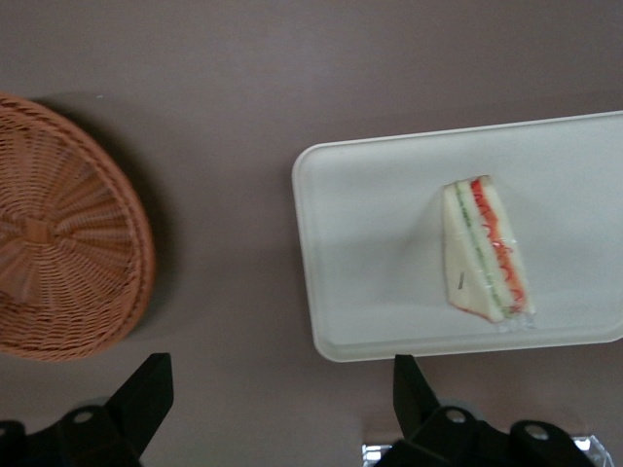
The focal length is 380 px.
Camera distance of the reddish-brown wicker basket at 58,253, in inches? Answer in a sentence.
It's 16.9 inches away.
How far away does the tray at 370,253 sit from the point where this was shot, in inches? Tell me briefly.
Roughly 16.7 inches from the viewpoint.
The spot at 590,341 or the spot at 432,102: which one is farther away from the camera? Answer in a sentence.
The spot at 590,341, it's more distant.
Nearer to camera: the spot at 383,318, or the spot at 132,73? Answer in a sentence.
The spot at 132,73 is the nearer one.
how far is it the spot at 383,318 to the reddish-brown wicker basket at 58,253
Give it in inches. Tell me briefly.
roughly 15.1 inches
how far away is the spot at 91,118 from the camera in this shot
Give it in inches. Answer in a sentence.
The depth is 15.3 inches.
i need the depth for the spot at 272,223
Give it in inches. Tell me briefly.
Close to 16.5 inches.
